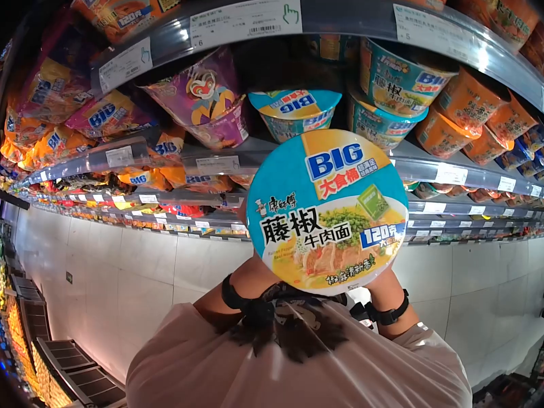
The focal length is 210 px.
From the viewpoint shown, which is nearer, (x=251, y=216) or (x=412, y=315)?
(x=251, y=216)

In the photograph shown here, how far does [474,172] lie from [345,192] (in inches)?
16.50

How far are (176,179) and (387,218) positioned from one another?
54.3 cm

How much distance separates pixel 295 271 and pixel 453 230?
1448 millimetres

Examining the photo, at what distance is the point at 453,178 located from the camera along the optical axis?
1.054 ft

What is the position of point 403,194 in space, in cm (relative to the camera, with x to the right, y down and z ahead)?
(12.2, -0.9, 16.7)

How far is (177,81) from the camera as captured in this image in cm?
19.1

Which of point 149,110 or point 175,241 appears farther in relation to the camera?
point 175,241

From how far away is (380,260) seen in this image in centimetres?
16.6

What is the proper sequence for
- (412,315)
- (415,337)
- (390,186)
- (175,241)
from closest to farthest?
1. (390,186)
2. (415,337)
3. (412,315)
4. (175,241)

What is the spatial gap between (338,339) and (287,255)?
0.213 m

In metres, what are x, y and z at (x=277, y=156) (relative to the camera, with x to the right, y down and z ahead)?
(0.005, -0.041, 0.177)

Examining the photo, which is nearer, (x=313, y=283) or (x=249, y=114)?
(x=313, y=283)

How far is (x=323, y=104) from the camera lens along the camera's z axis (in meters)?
0.266

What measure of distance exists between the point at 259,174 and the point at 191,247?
1.622 metres

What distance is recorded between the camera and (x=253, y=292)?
31.4 centimetres

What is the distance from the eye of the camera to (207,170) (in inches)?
16.38

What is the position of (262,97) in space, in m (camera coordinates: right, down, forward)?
(-0.015, -0.160, 0.286)

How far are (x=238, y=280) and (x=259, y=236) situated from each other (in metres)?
0.181

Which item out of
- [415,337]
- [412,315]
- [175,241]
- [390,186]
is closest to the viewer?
[390,186]

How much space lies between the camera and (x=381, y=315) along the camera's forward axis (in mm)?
306

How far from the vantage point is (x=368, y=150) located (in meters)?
0.171

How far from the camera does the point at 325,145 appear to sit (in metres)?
0.174
